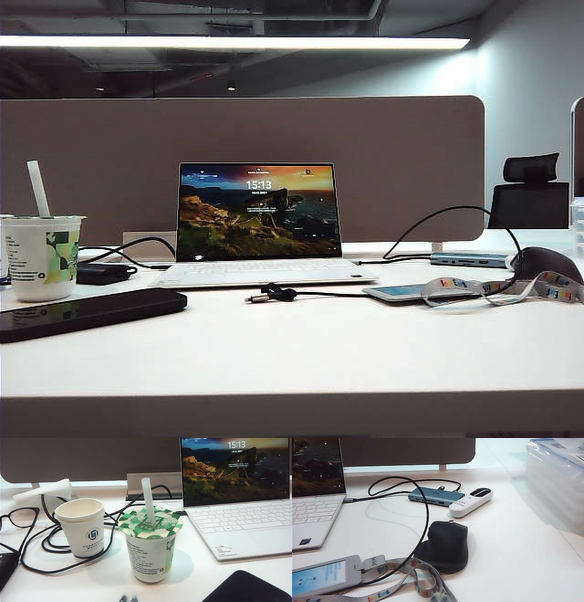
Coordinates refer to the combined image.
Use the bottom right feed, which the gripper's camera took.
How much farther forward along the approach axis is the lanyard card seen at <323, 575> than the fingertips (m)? 0.162
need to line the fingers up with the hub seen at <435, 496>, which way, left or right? left
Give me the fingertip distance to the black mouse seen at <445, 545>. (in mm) 243
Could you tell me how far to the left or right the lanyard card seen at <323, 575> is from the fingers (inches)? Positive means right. -7.1
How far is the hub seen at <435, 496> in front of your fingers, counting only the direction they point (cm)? 40.8
